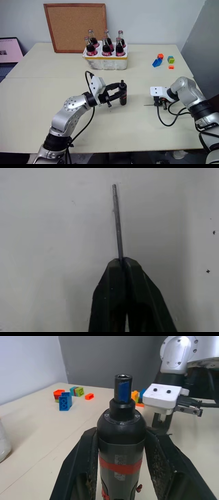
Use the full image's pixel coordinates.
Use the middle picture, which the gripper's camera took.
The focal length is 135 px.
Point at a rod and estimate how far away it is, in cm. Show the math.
Position in the image: (117, 219)
Endpoints: (113, 184), (122, 263)
Size in the image = sqrt((122 - 113)**2 + (263 - 184)**2) = 80 px
True size ~ 5.8 cm
Distance from the camera = focal length * true size / size in the image = 135 * 5.8 / 80 = 9.8 cm
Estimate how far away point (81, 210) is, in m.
0.10
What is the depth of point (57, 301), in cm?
10.8
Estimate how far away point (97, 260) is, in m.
0.10
